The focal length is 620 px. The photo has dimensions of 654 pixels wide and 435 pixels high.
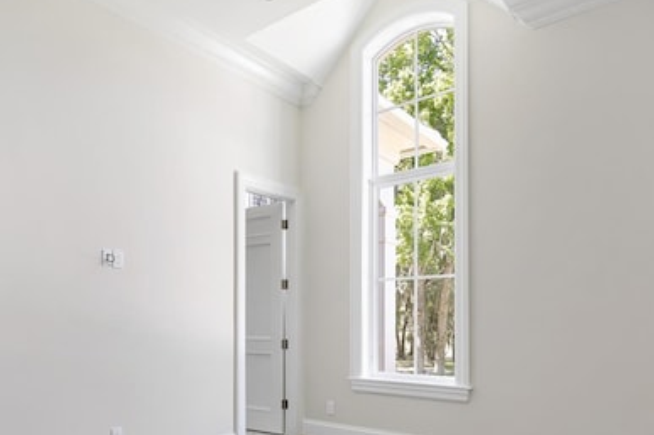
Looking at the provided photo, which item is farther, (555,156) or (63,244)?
(555,156)

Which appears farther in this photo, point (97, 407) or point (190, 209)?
point (190, 209)

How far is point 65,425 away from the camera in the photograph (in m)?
3.55

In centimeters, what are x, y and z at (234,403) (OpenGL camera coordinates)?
(-75, -149, -489)

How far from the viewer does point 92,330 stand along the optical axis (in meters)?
3.77

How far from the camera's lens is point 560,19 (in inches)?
181

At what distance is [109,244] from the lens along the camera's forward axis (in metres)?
3.94

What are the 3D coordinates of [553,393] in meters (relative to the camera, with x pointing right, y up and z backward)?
(1.50, -1.18, -4.40)

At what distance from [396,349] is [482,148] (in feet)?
5.88

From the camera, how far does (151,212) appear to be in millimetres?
4270

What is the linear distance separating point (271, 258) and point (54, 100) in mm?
2655

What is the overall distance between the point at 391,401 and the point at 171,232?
2251 mm

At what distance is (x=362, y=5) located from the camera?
17.9ft

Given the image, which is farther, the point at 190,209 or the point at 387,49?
the point at 387,49

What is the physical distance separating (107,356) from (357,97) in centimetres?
309

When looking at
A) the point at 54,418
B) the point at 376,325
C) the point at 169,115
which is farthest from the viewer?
the point at 376,325

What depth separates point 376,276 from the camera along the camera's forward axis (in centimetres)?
547

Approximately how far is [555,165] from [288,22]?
91.0 inches

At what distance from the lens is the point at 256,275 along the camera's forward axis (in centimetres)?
587

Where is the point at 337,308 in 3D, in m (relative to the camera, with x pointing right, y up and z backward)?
(0.08, -0.81, -5.51)

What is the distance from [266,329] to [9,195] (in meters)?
2.95

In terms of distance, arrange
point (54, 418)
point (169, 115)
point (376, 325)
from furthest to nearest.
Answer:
point (376, 325)
point (169, 115)
point (54, 418)

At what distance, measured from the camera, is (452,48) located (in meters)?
5.25
